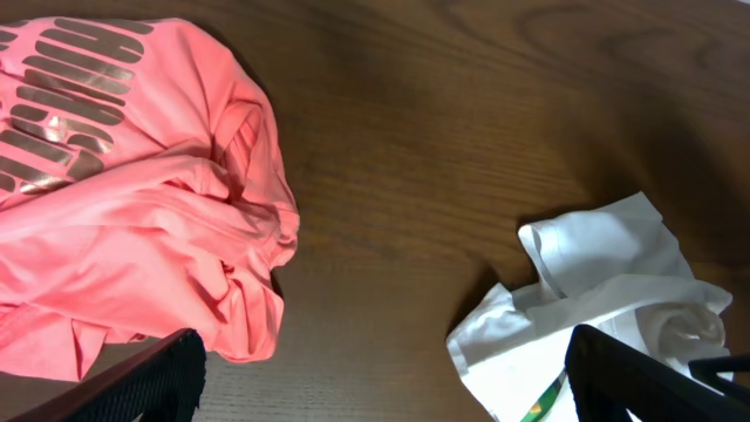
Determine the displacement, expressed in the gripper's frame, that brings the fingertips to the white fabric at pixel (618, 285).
Right 206 millimetres, down 127 millimetres and forward 193 millimetres

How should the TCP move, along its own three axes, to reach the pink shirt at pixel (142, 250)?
Left 151 millimetres, down 57 millimetres and forward 136 millimetres

